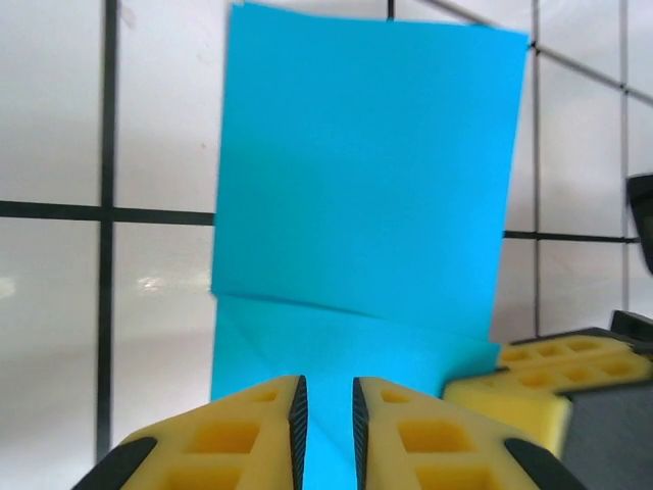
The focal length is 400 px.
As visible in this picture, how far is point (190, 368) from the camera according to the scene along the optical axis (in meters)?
0.121

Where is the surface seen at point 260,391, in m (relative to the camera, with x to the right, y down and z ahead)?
(-0.013, 0.029, 0.082)

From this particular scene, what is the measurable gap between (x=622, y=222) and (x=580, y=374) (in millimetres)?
187

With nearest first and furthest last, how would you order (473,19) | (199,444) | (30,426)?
(199,444) → (30,426) → (473,19)

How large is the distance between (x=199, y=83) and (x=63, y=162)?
0.045 metres

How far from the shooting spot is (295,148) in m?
0.136

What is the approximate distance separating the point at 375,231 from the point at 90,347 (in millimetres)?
93

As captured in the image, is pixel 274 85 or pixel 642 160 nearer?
pixel 274 85

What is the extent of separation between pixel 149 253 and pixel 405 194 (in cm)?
8.4

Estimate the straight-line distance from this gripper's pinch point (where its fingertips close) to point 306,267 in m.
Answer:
0.052

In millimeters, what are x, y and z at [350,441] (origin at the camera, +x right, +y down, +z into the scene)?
(9, 68, 142)

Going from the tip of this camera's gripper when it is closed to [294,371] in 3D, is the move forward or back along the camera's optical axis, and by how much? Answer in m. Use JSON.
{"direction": "forward", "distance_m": 0.043}

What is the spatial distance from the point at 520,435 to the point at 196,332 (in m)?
0.091

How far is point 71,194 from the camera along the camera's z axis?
105mm

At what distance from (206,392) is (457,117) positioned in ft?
0.399

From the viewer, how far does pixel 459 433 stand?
6.9cm

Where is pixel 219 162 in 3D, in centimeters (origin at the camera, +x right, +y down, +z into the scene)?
(-3.3, -2.6, 12.6)

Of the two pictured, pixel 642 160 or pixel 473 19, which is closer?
pixel 473 19

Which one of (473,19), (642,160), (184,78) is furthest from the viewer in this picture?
(642,160)

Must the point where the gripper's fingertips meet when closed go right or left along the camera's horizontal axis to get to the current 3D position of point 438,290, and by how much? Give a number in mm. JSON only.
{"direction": "right", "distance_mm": 38}

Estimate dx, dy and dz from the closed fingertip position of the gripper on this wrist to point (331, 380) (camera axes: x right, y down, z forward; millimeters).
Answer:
(1, 12, 45)

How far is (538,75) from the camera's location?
21.5cm

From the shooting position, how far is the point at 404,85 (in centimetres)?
13.9

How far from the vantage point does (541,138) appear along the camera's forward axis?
216 millimetres

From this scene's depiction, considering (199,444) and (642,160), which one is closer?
(199,444)

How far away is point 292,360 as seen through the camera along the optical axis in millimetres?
136

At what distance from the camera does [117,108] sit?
111 millimetres
